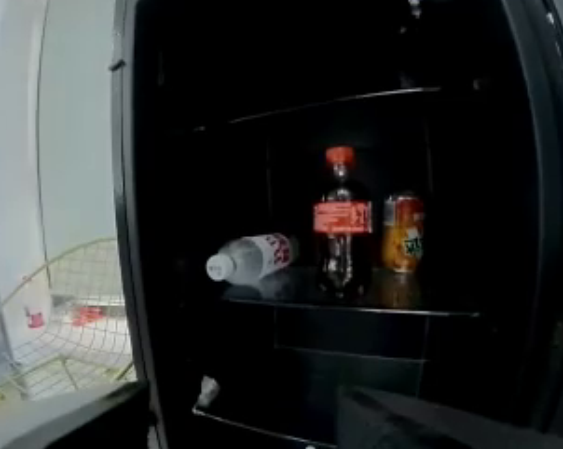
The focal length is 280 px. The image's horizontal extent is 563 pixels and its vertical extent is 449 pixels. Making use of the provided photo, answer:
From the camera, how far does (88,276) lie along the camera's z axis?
90.6cm

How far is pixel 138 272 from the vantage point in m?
0.248

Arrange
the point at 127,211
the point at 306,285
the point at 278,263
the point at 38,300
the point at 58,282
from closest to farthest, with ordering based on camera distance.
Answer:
the point at 127,211, the point at 306,285, the point at 278,263, the point at 38,300, the point at 58,282

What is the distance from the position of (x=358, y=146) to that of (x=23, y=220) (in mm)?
1183

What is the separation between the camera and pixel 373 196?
0.465 meters

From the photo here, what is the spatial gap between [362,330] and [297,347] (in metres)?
0.121

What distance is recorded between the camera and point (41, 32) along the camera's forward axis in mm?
888

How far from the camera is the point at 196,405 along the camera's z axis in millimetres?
298

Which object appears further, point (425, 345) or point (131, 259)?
point (425, 345)

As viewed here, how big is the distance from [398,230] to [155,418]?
0.402 m

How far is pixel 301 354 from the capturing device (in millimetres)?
484

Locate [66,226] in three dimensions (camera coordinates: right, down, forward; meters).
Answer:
(-0.827, -0.007, 0.899)

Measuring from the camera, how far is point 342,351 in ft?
1.533

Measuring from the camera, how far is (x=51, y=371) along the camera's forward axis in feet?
2.221

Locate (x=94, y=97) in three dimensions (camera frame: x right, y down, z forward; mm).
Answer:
(-683, -497, 878)

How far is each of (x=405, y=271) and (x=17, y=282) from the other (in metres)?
1.222

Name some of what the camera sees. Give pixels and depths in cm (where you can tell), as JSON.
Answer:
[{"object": "open black fridge", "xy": [207, 120], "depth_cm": 35.5}, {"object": "orange can", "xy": [401, 233], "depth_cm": 40.1}, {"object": "soda bottle", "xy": [342, 218], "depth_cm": 28.3}, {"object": "clear bottle", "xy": [252, 258]}]

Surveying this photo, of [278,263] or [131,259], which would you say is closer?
[131,259]
